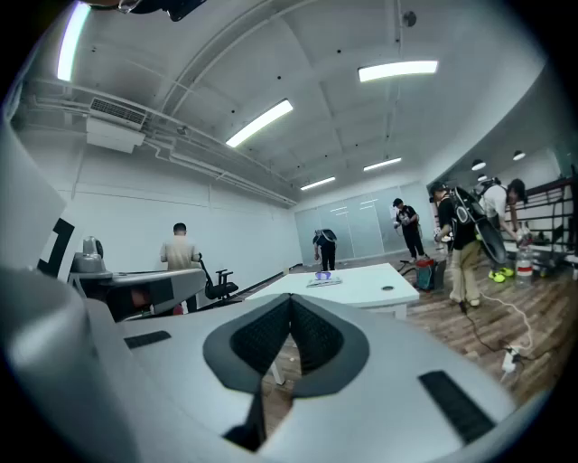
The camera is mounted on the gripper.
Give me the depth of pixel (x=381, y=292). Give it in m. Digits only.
0.52
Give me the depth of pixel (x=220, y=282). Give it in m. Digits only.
2.42
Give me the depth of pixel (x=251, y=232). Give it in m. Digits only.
3.72
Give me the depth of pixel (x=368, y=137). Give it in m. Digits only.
3.24
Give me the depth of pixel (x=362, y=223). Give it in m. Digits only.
4.55
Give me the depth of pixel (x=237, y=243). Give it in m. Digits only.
3.24
